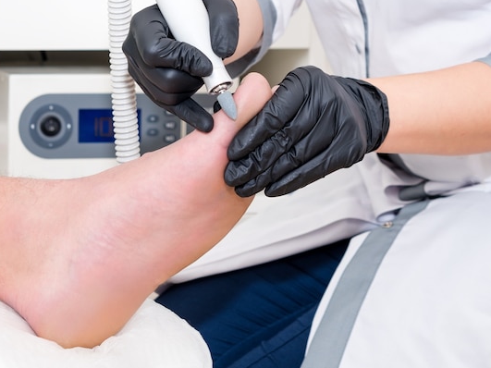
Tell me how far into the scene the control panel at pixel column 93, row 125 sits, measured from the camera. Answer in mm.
~1412 millimetres
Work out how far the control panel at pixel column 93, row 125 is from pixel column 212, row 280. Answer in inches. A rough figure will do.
~11 inches
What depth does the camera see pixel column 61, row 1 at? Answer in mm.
~1352 millimetres
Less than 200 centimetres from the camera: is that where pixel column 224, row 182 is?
yes
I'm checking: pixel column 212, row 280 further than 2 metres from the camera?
no
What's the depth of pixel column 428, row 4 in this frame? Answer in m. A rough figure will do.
~1.12 metres
